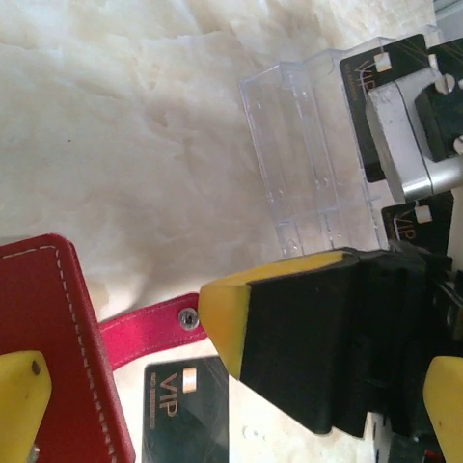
- what move, relative to the hand itself, reaches the red card holder at pixel x=10, y=319
- left 0.062 meters; up 0.006 meters; forward 0.013 meters
- Say how the jaws should travel, in their own frame, to arrive at the black VIP credit card at pixel x=177, y=410.
- left 0.029 meters; down 0.090 meters; forward 0.062 meters
